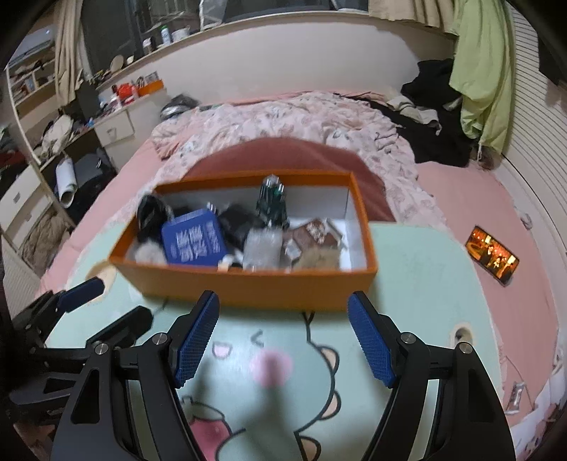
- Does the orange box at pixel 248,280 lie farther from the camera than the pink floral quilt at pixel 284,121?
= Nope.
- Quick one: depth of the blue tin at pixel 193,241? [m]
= 0.20
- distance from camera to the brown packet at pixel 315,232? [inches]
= 8
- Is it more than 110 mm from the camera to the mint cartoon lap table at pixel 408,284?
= Yep.
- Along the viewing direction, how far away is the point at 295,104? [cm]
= 79
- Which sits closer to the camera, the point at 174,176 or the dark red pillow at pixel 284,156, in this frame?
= dark red pillow at pixel 284,156
